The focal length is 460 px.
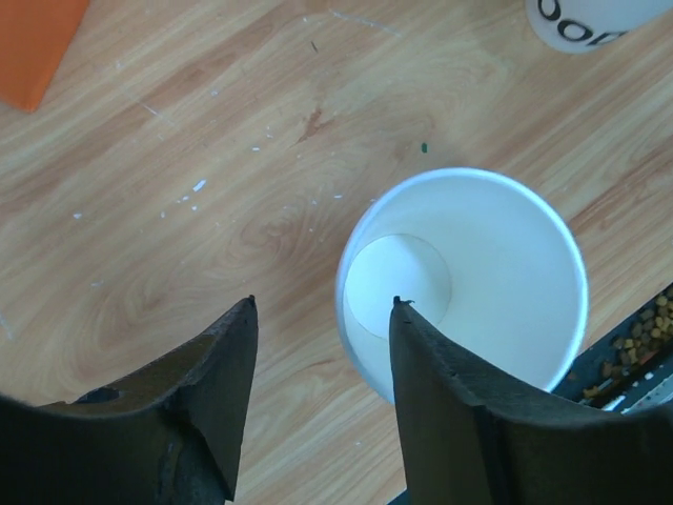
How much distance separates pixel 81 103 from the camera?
0.837 ft

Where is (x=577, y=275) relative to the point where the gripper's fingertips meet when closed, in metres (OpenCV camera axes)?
(0.088, -0.011, 0.009)

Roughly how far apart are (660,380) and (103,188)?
0.350 m

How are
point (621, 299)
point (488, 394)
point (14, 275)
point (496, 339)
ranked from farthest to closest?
point (621, 299) → point (14, 275) → point (496, 339) → point (488, 394)

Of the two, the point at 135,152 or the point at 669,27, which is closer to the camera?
the point at 135,152

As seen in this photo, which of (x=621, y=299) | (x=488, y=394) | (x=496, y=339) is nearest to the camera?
(x=488, y=394)

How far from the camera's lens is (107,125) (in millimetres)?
256

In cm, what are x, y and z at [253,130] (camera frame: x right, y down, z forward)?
(-4.8, -7.0, 26.2)

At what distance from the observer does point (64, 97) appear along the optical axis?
254mm

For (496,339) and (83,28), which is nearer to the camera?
(496,339)

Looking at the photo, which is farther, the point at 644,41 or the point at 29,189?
the point at 644,41

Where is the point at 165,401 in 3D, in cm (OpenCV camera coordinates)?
(-2.7, 2.3, 7.0)

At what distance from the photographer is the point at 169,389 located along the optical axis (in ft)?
0.251

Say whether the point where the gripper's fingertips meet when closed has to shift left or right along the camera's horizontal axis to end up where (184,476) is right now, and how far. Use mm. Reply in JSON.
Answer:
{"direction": "left", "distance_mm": 20}

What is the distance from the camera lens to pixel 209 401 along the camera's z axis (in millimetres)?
86

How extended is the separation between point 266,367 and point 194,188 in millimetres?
110

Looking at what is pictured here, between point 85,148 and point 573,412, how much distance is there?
27.1 centimetres

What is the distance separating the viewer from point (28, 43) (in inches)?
8.89

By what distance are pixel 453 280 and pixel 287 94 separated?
14.2 cm

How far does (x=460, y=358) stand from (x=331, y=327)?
0.167 meters

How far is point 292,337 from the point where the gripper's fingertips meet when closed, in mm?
115

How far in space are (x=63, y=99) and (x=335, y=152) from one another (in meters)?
0.158

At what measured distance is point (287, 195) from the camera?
262mm

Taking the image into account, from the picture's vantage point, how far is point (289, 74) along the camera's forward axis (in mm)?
266

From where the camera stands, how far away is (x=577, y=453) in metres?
0.045

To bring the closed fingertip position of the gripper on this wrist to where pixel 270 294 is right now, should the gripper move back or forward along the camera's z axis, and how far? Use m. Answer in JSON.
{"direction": "forward", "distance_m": 0.110}

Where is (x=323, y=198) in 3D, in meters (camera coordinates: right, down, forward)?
(-0.008, -0.031, 0.264)
